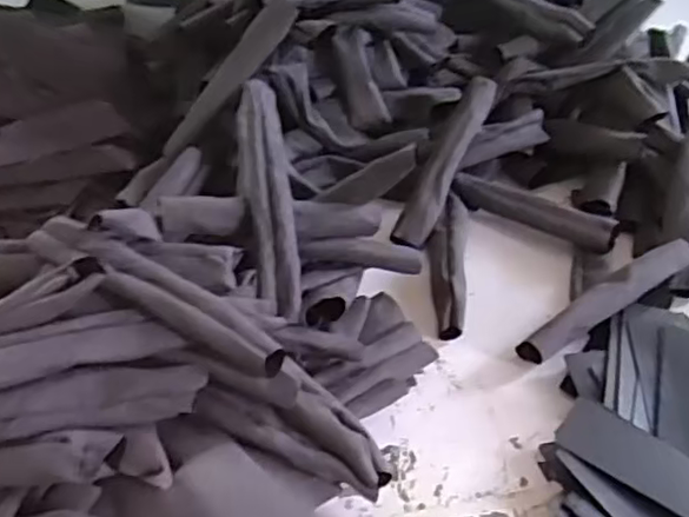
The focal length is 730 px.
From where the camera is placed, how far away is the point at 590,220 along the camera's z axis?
2.214 ft

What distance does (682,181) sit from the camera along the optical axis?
68.7 centimetres

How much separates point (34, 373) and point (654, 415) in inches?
16.31

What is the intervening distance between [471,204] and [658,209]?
17.5 centimetres

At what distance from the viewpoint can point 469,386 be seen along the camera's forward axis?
22.38 inches

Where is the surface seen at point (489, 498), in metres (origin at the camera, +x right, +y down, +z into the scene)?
(0.098, 0.162, 0.494)

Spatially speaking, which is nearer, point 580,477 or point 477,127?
point 580,477

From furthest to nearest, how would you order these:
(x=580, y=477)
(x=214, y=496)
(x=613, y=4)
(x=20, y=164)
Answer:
(x=613, y=4)
(x=20, y=164)
(x=580, y=477)
(x=214, y=496)

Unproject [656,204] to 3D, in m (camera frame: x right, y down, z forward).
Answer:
(0.297, -0.052, 0.699)

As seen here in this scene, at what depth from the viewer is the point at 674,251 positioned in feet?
2.110

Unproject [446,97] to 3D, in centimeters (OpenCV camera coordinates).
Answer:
(10.7, -16.8, 76.2)

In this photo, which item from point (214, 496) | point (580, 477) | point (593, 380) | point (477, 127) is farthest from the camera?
point (477, 127)

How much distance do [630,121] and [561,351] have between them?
0.977ft

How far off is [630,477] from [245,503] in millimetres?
301

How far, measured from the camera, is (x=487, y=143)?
2.396ft

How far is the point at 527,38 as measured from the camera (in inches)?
31.76

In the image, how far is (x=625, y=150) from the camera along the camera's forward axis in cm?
70.9

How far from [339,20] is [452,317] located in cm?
34.2

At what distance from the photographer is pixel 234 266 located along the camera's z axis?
50.9 centimetres

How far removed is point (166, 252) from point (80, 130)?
10.16 inches

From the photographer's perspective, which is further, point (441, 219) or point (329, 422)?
point (441, 219)

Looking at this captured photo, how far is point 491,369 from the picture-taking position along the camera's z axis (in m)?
0.581

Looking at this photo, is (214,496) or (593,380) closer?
(214,496)
